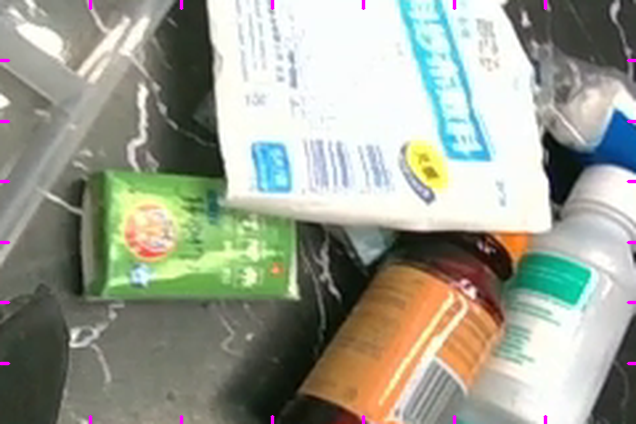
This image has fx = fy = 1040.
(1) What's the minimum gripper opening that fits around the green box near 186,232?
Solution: 3.4 cm
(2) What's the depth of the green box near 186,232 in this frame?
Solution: 28.5 cm
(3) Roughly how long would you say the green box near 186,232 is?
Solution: 6.1 cm
